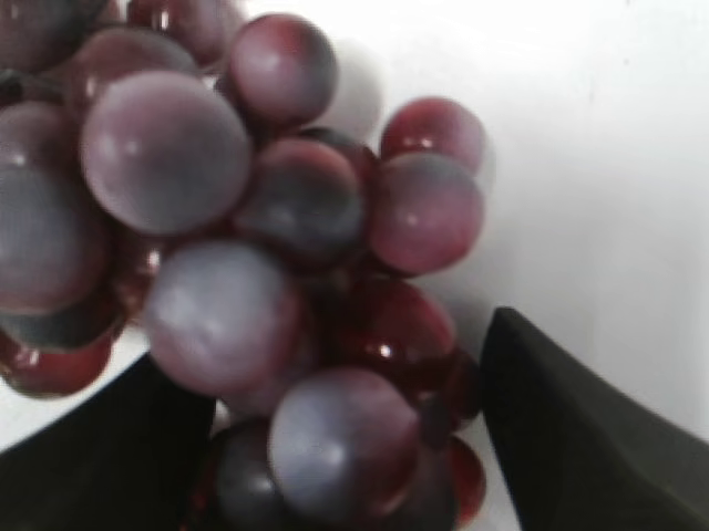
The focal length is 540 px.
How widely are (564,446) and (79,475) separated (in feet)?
0.20

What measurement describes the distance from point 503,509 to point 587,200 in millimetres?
70

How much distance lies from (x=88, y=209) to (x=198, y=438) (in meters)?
0.05

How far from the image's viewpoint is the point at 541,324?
0.12 meters

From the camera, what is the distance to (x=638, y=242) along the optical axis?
107 millimetres

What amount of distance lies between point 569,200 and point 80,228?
8.6 cm

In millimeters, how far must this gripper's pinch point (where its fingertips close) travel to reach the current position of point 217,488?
41

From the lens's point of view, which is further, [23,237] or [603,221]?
[603,221]

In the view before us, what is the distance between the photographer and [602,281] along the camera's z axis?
109 mm

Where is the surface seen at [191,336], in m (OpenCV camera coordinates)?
(-0.022, 0.012, 0.072)

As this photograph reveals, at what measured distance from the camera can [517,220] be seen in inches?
4.27

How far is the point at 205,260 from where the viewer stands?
3.01 inches

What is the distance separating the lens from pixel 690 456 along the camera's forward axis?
68mm

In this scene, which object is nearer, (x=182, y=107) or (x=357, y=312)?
(x=182, y=107)

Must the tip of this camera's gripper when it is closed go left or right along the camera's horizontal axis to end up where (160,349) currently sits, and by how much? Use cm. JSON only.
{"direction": "left", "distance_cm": 2.5}

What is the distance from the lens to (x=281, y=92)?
93 millimetres

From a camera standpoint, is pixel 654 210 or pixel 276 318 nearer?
pixel 276 318

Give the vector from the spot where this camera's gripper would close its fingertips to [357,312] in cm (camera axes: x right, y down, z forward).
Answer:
(0.1, -1.4, -2.6)

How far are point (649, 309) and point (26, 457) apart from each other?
0.11 m

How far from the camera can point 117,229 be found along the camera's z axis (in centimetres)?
8.5

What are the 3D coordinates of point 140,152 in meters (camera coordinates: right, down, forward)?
(-0.028, -0.012, 0.070)

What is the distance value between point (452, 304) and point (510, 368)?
0.02 m

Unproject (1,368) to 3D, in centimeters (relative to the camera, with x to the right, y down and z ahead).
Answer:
(-6.7, 2.3, 10.3)

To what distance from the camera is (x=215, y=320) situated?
72 millimetres
